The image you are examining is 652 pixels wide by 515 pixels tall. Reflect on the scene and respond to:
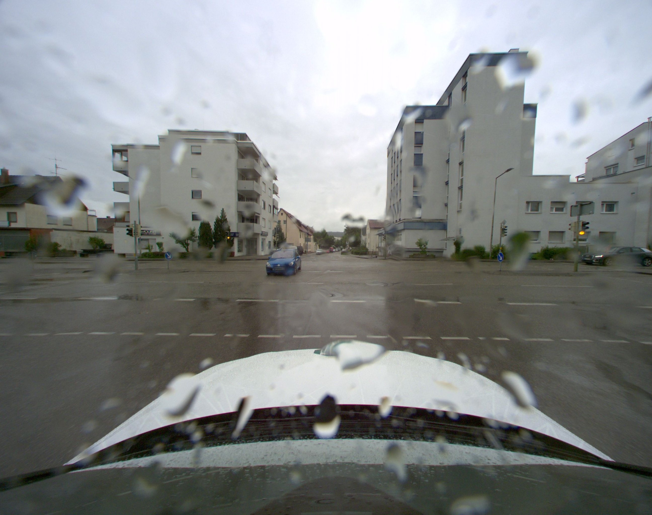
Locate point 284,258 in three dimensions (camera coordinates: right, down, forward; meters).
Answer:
(-2.76, 0.13, 14.74)

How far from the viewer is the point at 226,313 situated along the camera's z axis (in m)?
6.42

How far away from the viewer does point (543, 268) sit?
17.4 meters

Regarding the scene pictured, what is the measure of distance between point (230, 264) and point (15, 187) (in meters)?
35.3

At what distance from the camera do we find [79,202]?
36.8m

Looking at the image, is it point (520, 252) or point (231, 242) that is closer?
point (520, 252)

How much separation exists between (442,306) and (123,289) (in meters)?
12.4

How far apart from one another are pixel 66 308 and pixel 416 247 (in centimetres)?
3207

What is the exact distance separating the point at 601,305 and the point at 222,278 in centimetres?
1531

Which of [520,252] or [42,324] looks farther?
[520,252]

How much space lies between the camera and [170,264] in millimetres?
16609

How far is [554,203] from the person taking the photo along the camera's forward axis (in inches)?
1070

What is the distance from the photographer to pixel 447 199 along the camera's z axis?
105ft

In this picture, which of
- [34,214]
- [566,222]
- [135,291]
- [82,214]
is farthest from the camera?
[82,214]

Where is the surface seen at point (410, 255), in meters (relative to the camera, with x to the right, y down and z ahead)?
(9.88, -0.05, 29.97)

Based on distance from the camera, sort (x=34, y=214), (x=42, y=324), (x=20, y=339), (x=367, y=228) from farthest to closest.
(x=367, y=228), (x=34, y=214), (x=42, y=324), (x=20, y=339)

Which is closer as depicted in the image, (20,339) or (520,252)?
(20,339)

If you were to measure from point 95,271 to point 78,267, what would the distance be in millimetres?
4766

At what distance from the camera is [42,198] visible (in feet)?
105

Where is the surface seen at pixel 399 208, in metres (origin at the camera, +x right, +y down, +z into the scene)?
(10.06, -6.82, 35.60)

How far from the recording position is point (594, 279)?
12.7 meters

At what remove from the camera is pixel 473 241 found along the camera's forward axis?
27.1 metres

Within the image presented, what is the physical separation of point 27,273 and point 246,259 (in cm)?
1553
